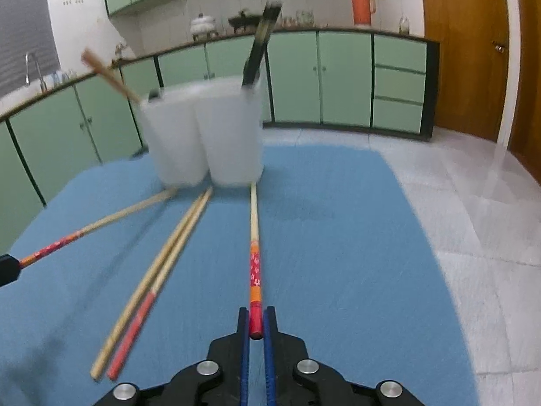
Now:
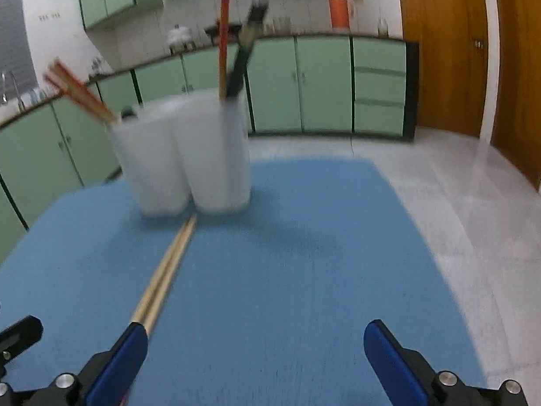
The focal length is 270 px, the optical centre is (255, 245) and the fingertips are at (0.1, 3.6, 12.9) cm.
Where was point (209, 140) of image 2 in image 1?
[227, 120]
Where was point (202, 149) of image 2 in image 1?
[222, 129]
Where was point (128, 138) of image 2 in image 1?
[154, 117]
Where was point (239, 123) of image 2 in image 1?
[253, 107]
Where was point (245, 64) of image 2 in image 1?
[262, 56]
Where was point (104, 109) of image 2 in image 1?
[129, 91]
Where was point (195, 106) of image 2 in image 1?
[218, 91]
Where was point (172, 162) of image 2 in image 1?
[193, 139]
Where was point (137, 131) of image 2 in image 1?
[163, 110]
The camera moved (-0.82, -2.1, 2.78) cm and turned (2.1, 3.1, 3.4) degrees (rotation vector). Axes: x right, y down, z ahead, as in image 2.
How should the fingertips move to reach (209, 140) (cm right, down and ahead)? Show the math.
Match in image 1: (227, 120)
Lens distortion: small
Without the rotation = (227, 120) rotated by (-2.1, -3.1, -3.4) degrees = (206, 133)
Disparity in y = 133 - 140 = -7 px, too small to triangulate
Estimated depth ~ 24.0 cm
Right of the camera ~ -4.3 cm
Down from the camera ~ -10.0 cm
Offset = (right, down, depth) - fingertips = (-4.3, -10.0, 24.0) - (0.1, 3.6, 12.9) = (-4.4, -13.6, 11.1) cm
Would closing now pinch that exact spot? no
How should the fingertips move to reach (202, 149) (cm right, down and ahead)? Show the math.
Match in image 1: (222, 129)
Lens distortion: small
Without the rotation = (222, 129) rotated by (-2.1, -3.1, -3.4) degrees = (201, 142)
Disparity in y = 142 - 149 = -7 px, too small to triangulate
Estimated depth ~ 24.9 cm
Right of the camera ~ -5.1 cm
Down from the camera ~ -9.5 cm
Offset = (right, down, depth) - fingertips = (-5.1, -9.5, 24.9) - (0.1, 3.6, 12.9) = (-5.2, -13.1, 12.0) cm
Would closing now pinch that exact spot? no
